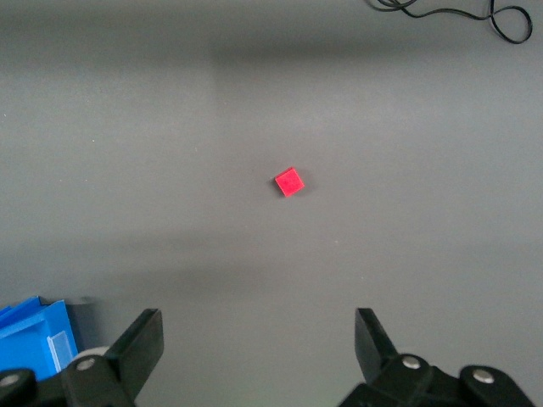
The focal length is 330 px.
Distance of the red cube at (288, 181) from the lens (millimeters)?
Approximately 556 millimeters.
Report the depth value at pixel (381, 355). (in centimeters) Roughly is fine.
Approximately 11 centimeters.
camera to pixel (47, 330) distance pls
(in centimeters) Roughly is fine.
Approximately 54 centimeters.
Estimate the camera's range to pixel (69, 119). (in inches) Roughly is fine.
Approximately 21 inches.
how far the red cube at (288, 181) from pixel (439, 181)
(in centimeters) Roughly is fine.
Approximately 27 centimeters.
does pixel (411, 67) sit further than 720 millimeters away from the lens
No.
